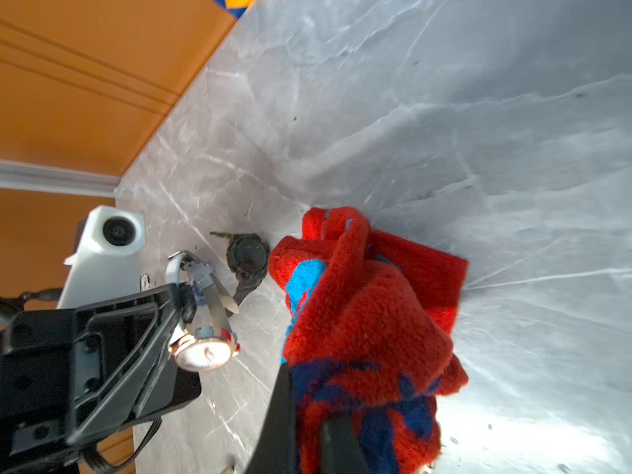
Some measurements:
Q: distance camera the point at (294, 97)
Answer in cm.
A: around 31.8 centimeters
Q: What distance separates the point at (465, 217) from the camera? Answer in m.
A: around 0.202 meters
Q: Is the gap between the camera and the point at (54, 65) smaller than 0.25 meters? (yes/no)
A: no
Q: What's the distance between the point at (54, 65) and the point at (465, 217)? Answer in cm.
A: around 63.2 centimeters
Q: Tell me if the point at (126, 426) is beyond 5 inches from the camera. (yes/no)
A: yes
